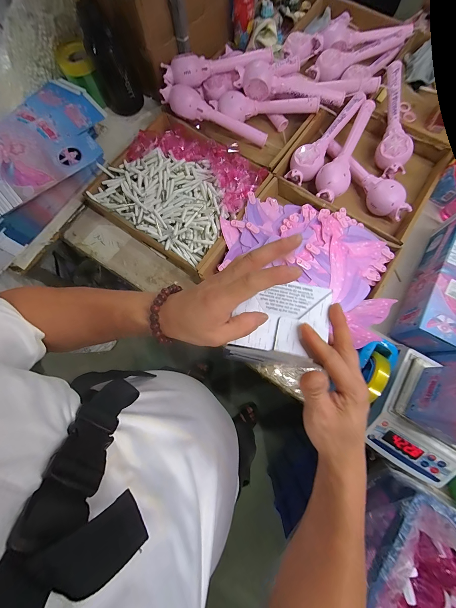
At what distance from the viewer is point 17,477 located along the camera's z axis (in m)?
0.160

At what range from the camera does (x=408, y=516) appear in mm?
398

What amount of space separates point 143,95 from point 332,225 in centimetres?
73.3

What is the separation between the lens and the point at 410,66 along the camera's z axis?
78.2 cm

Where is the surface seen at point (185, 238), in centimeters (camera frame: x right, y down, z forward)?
(-10.3, -16.5, 61.6)

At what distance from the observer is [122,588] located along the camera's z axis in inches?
6.04

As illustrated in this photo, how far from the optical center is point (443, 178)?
0.611m

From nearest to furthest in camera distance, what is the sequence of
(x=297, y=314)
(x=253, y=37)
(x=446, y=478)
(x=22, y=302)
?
(x=297, y=314), (x=22, y=302), (x=446, y=478), (x=253, y=37)

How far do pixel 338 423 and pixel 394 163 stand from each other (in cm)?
74.4

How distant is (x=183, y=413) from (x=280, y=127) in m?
0.822

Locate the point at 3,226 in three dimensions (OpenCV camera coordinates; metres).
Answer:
(-0.520, -0.183, 0.595)

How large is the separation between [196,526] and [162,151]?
808mm

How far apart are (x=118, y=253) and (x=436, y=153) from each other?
94.7cm

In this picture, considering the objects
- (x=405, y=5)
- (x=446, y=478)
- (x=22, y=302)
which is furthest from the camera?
(x=405, y=5)

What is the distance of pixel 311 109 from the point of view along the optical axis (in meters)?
0.684

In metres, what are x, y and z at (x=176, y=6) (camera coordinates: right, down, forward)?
(-0.124, -0.741, 0.602)

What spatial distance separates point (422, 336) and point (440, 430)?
0.179 m

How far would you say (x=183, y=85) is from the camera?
67.5 centimetres

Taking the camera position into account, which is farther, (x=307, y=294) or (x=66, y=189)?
(x=66, y=189)

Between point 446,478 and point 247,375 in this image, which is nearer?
point 446,478

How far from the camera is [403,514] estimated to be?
0.400 meters

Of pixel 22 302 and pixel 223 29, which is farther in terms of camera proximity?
pixel 223 29

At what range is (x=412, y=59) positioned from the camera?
0.776 metres
